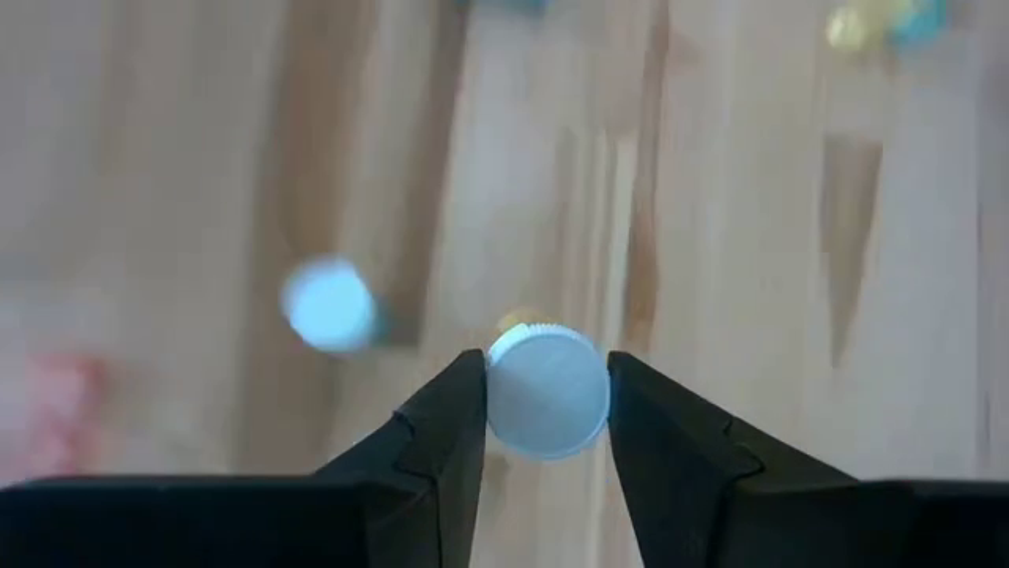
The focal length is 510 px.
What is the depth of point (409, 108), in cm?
23.9
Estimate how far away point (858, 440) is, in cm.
23.7
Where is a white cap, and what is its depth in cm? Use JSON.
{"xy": [547, 373], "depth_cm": 9.5}
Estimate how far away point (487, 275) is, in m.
0.233
